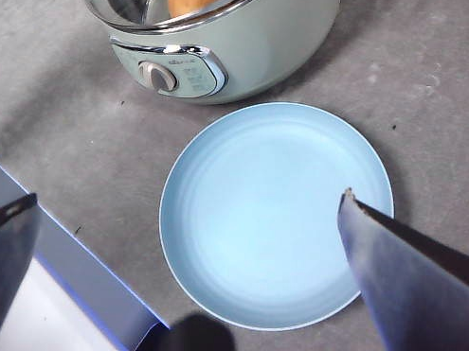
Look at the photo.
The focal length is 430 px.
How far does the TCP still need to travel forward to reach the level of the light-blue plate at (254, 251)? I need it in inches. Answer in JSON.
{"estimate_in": 7.5}
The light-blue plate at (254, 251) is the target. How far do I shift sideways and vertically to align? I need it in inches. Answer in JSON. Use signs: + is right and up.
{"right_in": 2.2, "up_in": -6.6}
